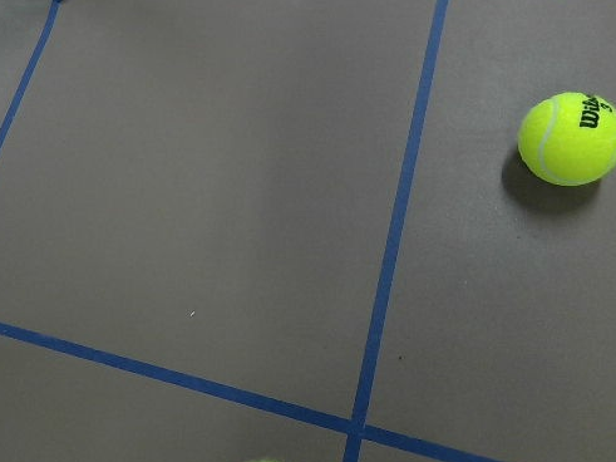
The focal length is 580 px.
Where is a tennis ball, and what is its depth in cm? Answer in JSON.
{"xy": [572, 133], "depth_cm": 40.0}
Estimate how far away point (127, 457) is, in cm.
44.9
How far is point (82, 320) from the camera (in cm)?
49.9
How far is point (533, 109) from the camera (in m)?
0.432
